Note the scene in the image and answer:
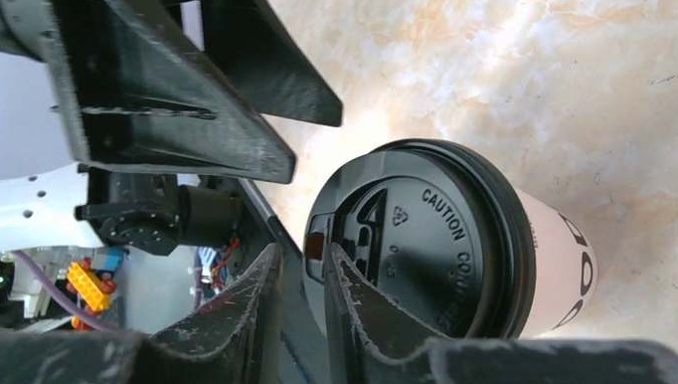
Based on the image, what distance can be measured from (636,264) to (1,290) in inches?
56.11

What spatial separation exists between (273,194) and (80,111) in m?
0.286

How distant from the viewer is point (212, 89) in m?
0.147

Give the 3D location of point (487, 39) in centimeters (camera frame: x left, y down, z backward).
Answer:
(-9.4, -9.7, -27.7)

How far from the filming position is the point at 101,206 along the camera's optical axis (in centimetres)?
34.9

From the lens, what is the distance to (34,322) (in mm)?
1215

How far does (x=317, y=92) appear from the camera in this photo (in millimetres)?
206

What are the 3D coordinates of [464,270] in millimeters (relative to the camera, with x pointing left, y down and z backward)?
(-37, 23, -128)

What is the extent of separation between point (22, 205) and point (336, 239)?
1.035 ft

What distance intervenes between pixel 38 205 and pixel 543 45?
0.390 meters

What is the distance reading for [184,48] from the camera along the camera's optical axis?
0.470ft

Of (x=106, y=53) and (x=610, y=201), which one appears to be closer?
(x=106, y=53)

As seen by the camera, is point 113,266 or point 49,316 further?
point 49,316

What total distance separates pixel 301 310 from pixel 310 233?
21.0cm

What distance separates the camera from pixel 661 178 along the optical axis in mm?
200

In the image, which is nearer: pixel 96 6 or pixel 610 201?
pixel 96 6

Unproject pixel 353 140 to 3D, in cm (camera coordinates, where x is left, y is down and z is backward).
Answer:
(-1.1, -4.2, -35.6)

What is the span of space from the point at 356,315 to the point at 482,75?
0.230 m

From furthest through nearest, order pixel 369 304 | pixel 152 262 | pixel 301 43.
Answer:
1. pixel 152 262
2. pixel 301 43
3. pixel 369 304

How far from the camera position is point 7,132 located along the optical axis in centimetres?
57.2

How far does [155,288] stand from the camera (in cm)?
61.1

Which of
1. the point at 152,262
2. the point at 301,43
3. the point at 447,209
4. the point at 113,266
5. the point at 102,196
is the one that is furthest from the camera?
the point at 113,266

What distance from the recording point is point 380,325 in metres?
0.081
